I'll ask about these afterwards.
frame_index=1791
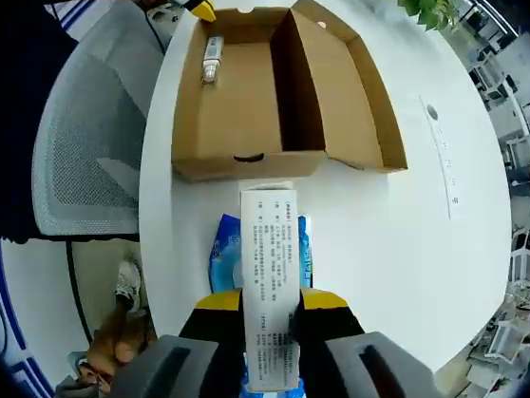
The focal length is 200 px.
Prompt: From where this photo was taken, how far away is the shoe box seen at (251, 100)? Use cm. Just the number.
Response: 28.5

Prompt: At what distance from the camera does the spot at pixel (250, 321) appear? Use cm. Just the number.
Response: 8.3

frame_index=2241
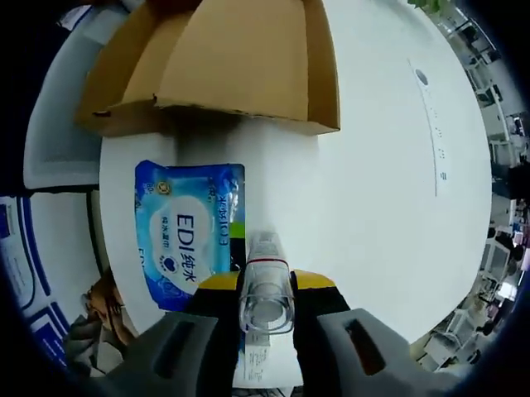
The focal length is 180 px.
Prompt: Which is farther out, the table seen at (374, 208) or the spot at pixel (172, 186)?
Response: table seen at (374, 208)

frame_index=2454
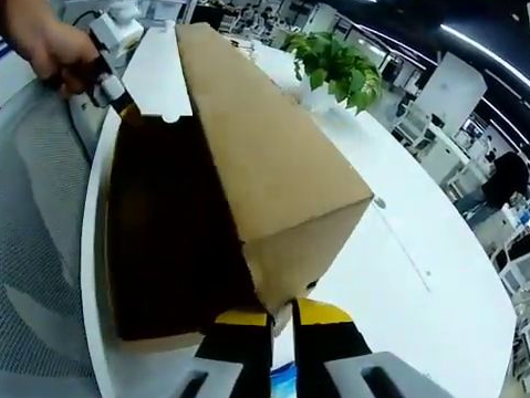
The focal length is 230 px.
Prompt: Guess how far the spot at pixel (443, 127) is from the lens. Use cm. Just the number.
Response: 395.1

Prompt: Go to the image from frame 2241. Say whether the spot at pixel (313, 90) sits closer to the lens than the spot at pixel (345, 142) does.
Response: Yes.

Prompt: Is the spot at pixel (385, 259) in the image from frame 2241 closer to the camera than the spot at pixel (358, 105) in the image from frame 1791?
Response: Yes.

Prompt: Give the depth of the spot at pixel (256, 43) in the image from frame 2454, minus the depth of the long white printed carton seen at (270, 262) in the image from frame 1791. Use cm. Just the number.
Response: 109.8

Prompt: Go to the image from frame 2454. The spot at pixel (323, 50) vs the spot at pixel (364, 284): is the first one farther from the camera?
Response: Yes.

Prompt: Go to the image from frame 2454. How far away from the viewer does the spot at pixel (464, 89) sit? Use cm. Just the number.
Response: 333.3

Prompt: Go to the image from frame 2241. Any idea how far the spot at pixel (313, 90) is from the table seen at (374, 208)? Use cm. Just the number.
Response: 16.1

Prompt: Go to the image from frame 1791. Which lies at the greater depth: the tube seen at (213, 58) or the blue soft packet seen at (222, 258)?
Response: tube

